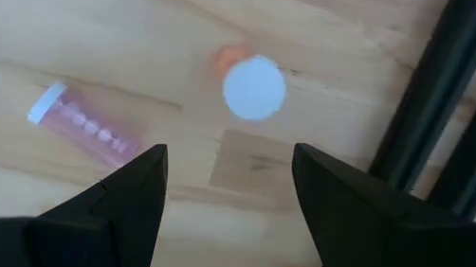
**A gripper starting at the camera moves straight at a fixed speed. Which of the pink bottle @ <83, 125> or the white cap @ <253, 86> takes less time to reach?**
The white cap

**If the pink bottle @ <83, 125> were mistakenly moved to exactly where the white cap @ <253, 86> is, would it shift to the right or left?**
Right

**If pixel size alone were used to judge real size, would that method underestimate or overestimate the pink bottle @ <83, 125> relative to the white cap @ <253, 86>?**
Underestimate

**Explaining to a person looking back at the camera: is the white cap @ <253, 86> on their left or right relative to the pink bottle @ <83, 125>?**
Left

